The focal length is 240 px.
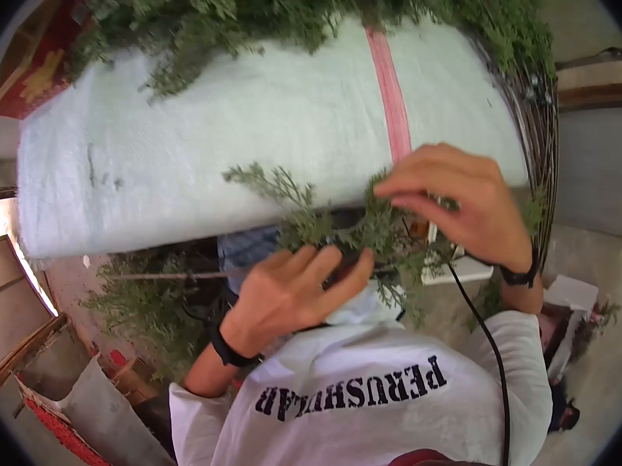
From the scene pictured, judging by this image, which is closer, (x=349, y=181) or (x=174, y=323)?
(x=349, y=181)

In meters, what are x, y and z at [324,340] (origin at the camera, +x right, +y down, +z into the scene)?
(0.019, 0.158, 0.328)

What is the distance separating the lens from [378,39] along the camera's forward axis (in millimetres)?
220

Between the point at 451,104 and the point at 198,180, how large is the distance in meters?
0.328

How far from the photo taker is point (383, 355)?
0.278 metres

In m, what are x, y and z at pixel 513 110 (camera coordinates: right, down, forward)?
(0.356, -0.212, 0.261)

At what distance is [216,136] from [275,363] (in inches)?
11.47

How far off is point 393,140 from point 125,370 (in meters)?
1.539

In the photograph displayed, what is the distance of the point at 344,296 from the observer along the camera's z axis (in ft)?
0.657

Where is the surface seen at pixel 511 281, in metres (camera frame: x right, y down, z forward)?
(0.216, 0.054, 0.187)

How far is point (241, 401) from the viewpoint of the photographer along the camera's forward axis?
0.240 metres

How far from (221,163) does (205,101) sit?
7.3 cm

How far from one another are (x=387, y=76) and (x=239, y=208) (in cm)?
23.1

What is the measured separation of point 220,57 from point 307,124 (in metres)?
0.127

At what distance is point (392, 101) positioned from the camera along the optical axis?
0.772 feet

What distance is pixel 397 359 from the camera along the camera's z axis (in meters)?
0.264

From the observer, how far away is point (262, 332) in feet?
0.749

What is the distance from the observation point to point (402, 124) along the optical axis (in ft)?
0.792

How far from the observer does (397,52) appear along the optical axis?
0.740 feet
